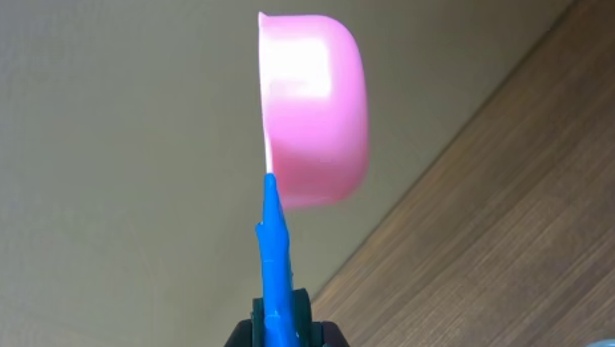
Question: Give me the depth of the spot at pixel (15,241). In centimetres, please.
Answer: 37.8 centimetres from the camera.

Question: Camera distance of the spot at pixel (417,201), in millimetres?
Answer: 605 millimetres.

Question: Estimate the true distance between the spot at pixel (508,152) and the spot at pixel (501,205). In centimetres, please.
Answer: Best guess: 7.6 centimetres.

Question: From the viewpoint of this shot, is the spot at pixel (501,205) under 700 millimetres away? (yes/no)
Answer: Yes

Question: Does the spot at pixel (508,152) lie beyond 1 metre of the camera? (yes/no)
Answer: No

